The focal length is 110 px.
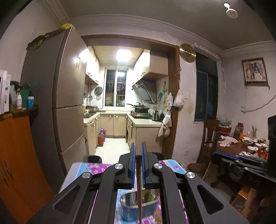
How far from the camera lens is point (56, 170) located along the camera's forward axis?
65.9cm

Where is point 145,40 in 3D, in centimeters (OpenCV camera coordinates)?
(12.4, -113.1, 125.9)

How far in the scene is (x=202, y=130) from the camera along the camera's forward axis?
1729mm

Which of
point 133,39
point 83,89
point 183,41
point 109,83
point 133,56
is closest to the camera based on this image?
point 83,89

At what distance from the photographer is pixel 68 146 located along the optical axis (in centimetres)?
78.8

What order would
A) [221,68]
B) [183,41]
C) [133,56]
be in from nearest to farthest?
1. [183,41]
2. [221,68]
3. [133,56]

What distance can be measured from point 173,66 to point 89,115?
203.3 cm

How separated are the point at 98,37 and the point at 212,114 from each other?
100.69 inches

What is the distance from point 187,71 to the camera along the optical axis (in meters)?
1.470

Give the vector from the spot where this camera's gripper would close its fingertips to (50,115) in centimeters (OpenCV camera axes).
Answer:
(-66.6, -4.9, 47.5)

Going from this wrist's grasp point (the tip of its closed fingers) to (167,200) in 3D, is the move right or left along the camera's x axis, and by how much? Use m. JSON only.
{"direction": "right", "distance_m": 0.017}

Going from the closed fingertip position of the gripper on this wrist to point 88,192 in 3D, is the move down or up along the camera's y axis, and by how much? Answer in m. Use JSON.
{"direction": "down", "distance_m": 0.019}

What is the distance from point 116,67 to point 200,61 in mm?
2674

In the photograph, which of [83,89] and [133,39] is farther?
[133,39]

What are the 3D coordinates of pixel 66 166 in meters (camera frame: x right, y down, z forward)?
(-0.612, 0.418, 0.690)

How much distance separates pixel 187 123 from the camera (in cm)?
160.5

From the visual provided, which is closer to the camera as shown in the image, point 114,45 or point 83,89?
point 83,89

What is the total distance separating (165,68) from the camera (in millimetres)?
1677

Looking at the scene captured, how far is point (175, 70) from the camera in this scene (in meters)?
1.479

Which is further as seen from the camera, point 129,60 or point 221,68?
point 129,60

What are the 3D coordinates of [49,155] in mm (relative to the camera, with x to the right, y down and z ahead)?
(-756, 326, 636)

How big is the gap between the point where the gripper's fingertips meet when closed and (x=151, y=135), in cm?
172.5

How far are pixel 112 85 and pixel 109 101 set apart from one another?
572 millimetres

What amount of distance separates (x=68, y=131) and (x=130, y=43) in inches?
57.96

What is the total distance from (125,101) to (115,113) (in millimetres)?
725

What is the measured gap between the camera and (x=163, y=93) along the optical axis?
2.012 meters

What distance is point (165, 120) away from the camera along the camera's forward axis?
163.6cm
